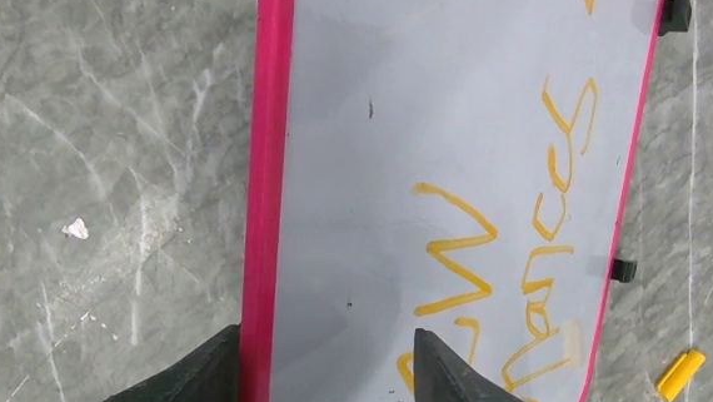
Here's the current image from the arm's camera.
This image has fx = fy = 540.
If a spotlight crossed the photo starting at the right edge, would it light the yellow marker cap located at (688, 363) after or before lighting the centre?
Answer: before
As the wrist camera sees it, which direction, left or right, takes the gripper away from contact with the yellow marker cap located at (688, 363)?
Answer: left
